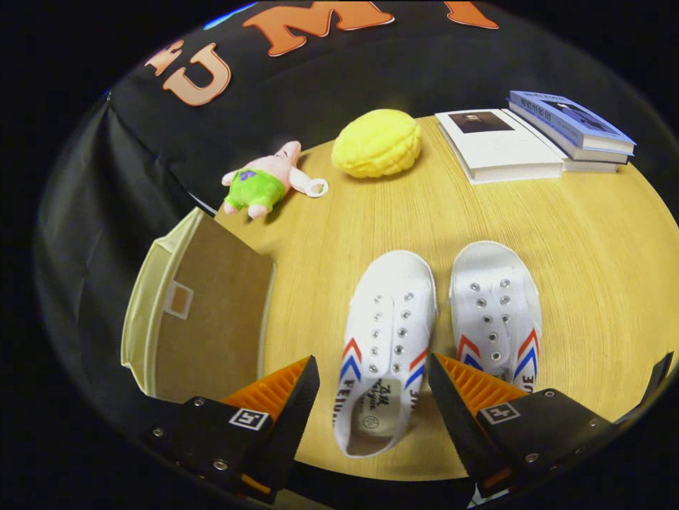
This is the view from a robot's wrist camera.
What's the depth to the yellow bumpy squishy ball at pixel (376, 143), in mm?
Roughly 309 millimetres
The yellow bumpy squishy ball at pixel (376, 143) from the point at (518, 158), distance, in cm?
Roughly 21.8 centimetres
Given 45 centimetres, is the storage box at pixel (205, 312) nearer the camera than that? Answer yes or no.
Yes
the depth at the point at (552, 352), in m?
Roughly 0.131 metres
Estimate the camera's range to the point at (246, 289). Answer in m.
Roughly 0.303 metres
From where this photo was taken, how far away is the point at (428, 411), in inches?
Roughly 6.3 inches
